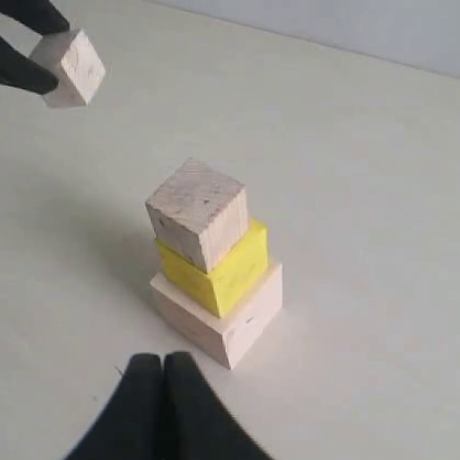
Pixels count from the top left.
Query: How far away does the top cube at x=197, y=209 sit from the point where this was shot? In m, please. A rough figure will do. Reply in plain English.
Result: Measured from the camera, the top cube at x=197, y=209 is 0.36 meters away.
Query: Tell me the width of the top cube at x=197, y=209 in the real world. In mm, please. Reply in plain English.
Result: The width of the top cube at x=197, y=209 is 66 millimeters.
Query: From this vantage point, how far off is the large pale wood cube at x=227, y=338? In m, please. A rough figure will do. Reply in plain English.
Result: The large pale wood cube at x=227, y=338 sits 0.44 meters from the camera.
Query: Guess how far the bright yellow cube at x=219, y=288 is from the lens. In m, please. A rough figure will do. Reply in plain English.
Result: From the lens, the bright yellow cube at x=219, y=288 is about 0.40 meters away.
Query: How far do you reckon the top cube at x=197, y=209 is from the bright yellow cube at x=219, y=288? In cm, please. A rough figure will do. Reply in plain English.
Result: The segment joining the top cube at x=197, y=209 and the bright yellow cube at x=219, y=288 has a length of 7 centimeters.
